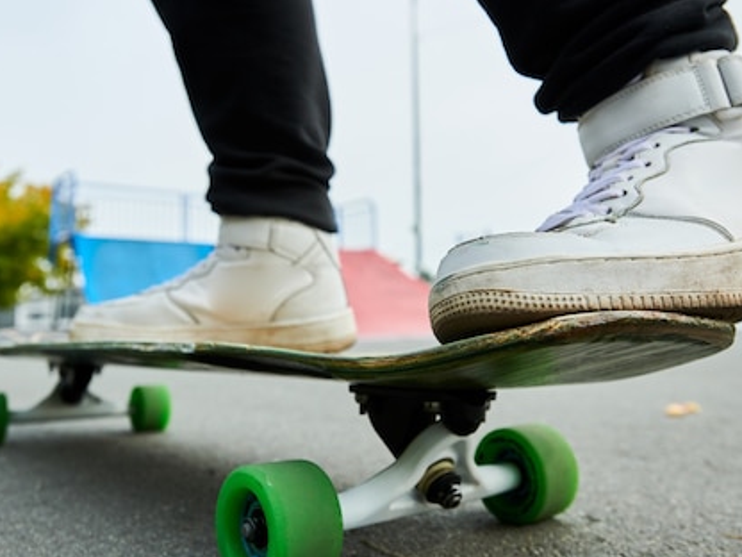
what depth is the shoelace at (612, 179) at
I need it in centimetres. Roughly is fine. 69 centimetres
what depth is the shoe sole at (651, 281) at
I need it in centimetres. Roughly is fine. 63 centimetres
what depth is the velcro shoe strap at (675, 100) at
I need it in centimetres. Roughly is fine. 69 centimetres
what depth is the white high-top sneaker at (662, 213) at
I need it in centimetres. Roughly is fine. 66 centimetres
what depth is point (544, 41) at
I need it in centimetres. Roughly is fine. 72 centimetres
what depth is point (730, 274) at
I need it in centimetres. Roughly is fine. 64 centimetres
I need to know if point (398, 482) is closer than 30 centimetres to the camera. nope
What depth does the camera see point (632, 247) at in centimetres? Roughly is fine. 64 centimetres
